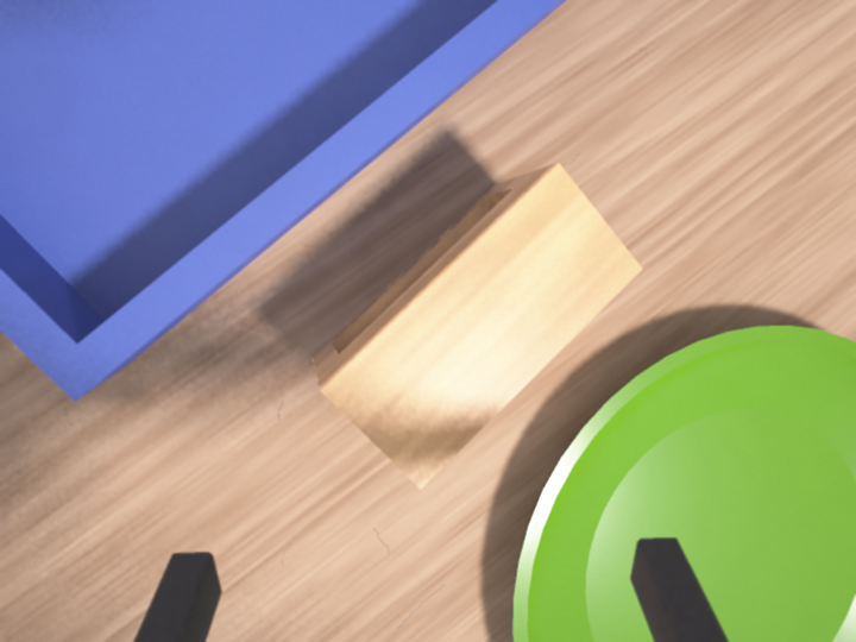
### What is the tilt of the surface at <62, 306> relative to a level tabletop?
90 degrees

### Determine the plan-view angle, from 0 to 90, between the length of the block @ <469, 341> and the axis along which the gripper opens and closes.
41 degrees

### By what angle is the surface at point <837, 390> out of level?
24 degrees

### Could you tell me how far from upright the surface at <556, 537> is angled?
65 degrees

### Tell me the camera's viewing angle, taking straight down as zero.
14 degrees

